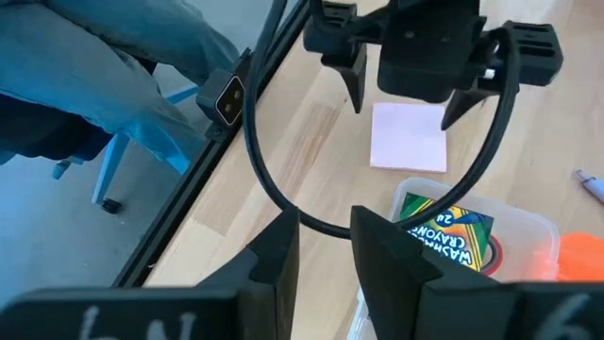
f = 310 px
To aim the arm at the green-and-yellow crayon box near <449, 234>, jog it 0.109 m to the right and 0.080 m down.
